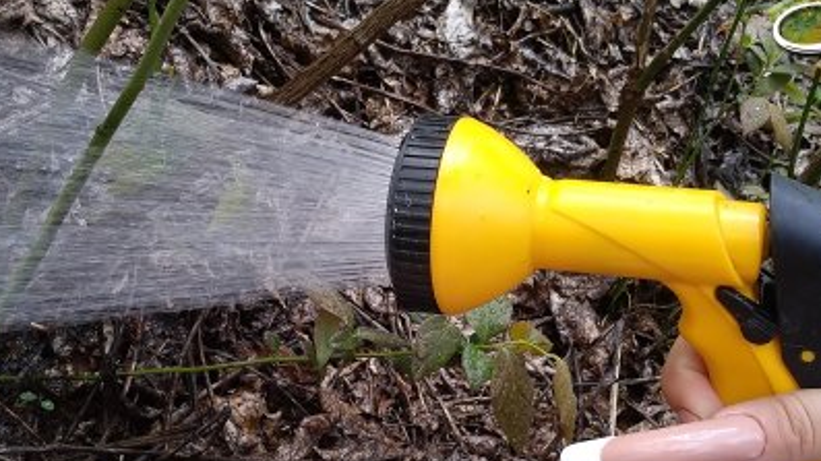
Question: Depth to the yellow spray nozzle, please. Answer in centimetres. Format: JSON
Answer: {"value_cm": 40.3}

